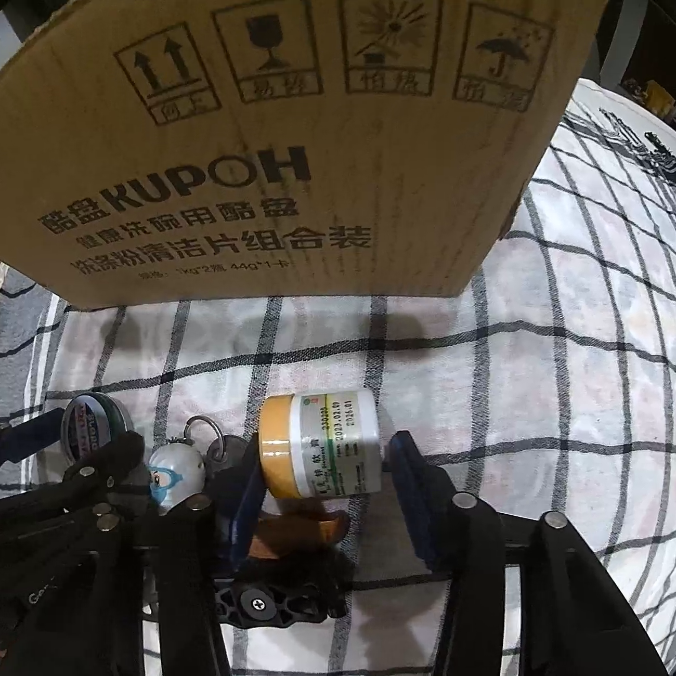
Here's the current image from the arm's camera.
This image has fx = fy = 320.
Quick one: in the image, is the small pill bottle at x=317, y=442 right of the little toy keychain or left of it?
right
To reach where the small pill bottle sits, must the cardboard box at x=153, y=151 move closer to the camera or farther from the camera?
farther
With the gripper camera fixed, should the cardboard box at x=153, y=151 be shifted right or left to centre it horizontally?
right
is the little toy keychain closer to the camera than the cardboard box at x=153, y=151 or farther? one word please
farther
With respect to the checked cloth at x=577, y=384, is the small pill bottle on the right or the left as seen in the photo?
left
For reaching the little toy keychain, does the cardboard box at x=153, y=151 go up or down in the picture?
down
